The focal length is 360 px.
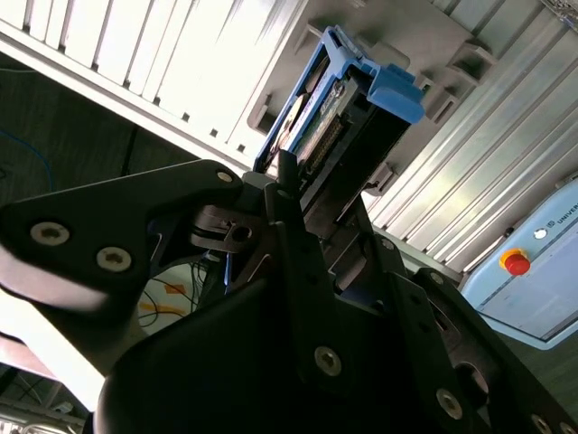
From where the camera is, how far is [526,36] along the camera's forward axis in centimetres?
38.6

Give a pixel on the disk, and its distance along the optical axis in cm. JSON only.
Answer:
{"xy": [336, 117], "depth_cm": 13.1}

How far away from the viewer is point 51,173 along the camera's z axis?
142.5 centimetres

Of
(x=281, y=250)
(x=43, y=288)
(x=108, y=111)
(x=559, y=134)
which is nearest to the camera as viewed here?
(x=43, y=288)

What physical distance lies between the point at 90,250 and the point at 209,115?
1.342ft

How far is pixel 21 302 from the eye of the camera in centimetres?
6.6

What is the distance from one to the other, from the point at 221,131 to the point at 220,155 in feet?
0.117

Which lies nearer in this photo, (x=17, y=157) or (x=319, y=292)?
(x=319, y=292)

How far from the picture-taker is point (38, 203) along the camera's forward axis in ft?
0.238

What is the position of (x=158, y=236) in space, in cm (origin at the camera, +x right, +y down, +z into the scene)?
(-3.4, 0.6, 9.5)

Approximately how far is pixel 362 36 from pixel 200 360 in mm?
405

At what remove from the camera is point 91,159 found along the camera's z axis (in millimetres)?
1382

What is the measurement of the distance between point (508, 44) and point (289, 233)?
42.7cm

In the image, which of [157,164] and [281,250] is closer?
[281,250]

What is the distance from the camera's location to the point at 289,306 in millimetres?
76

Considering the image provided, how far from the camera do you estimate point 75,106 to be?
127.6cm

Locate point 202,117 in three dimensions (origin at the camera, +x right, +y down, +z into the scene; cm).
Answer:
(-10.8, -12.4, 45.3)

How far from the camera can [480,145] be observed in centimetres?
45.3
